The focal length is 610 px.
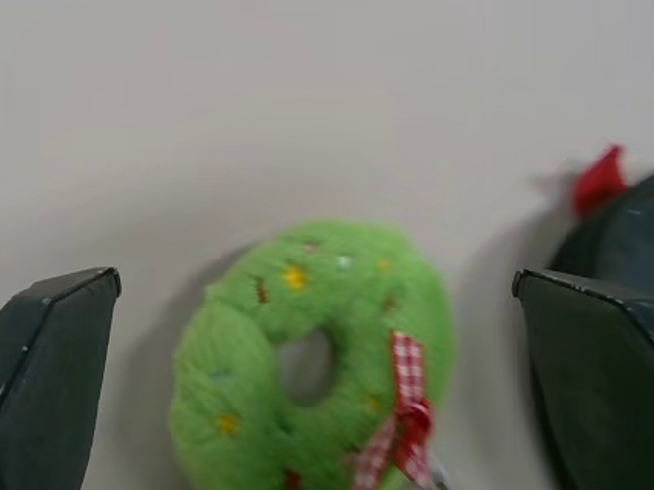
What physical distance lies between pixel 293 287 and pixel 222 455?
0.131 feet

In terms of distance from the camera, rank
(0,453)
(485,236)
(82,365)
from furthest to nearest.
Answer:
(485,236) > (82,365) > (0,453)

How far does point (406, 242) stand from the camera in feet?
0.516

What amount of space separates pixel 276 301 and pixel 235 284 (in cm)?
1.1

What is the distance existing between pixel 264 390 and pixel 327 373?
2.3 centimetres

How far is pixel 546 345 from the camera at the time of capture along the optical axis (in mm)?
98

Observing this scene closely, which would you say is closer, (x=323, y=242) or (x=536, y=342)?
(x=536, y=342)

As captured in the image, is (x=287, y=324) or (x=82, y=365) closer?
(x=82, y=365)

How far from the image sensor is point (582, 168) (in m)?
0.209

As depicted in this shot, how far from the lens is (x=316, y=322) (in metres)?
0.144

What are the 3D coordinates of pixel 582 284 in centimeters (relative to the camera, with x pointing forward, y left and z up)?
(9.4, -3.8, -0.6)

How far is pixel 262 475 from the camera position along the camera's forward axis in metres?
0.125

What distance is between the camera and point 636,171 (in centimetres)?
21.3

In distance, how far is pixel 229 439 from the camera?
0.410ft

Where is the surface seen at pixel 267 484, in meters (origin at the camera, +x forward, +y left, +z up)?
(0.125, 0.012, -0.049)

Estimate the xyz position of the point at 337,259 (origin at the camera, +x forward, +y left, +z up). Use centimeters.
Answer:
(14.5, -0.2, -0.3)

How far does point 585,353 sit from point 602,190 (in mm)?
125

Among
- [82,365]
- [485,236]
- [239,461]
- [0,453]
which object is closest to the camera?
[0,453]

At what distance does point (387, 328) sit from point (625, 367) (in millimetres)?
68

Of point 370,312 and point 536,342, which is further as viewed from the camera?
point 370,312

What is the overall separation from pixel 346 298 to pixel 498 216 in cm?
7.2

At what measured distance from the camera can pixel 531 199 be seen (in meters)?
0.199

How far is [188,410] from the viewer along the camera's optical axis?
0.126 m
